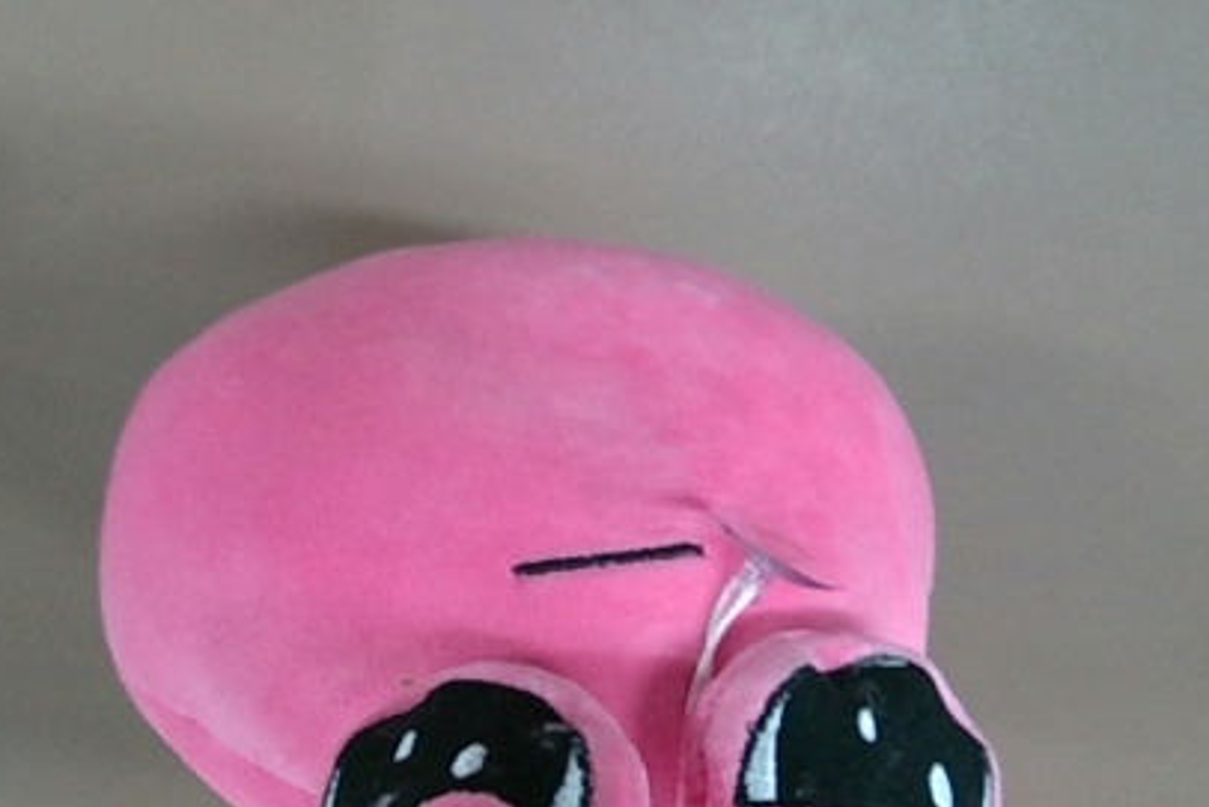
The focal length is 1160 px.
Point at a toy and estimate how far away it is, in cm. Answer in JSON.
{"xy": [516, 552], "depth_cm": 21.5}
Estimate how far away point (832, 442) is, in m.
0.237
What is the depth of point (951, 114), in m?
0.416
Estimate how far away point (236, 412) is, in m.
0.257
